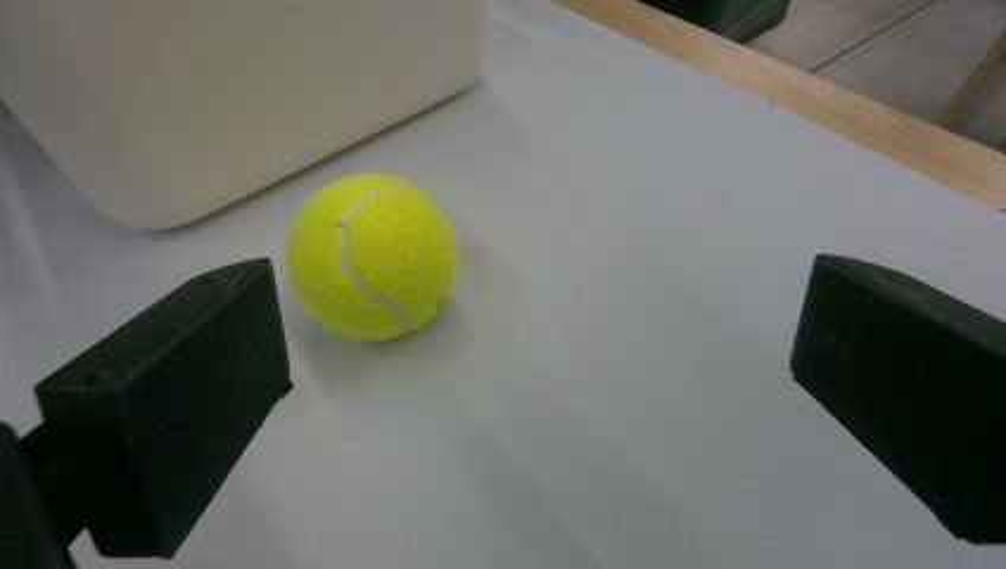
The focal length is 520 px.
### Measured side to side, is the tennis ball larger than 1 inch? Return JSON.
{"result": true}

